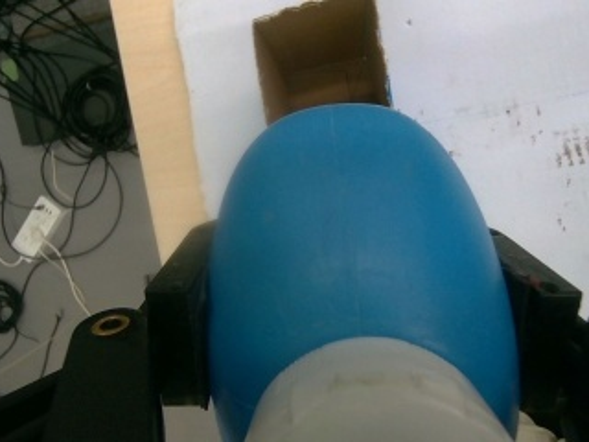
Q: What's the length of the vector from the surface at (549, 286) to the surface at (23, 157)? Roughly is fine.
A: ~1.51 metres
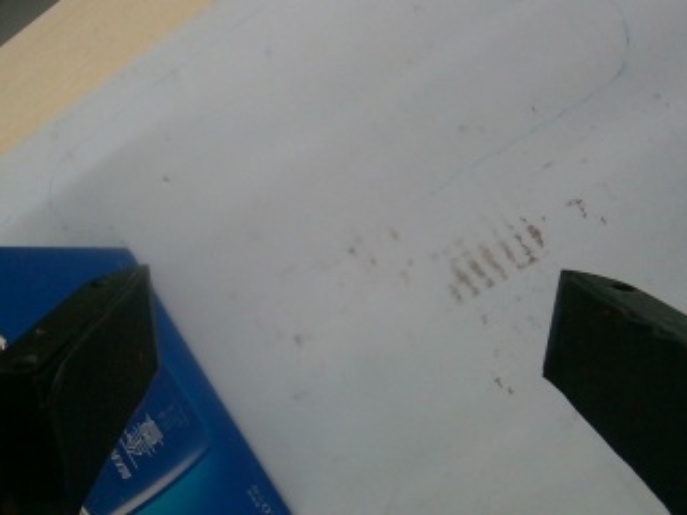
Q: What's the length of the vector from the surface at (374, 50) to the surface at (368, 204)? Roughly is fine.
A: ~0.11 metres
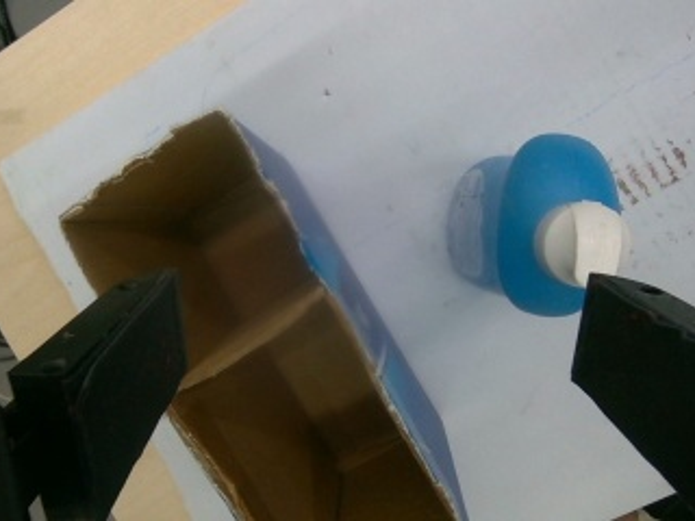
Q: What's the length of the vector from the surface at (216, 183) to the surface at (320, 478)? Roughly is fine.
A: ~0.22 metres
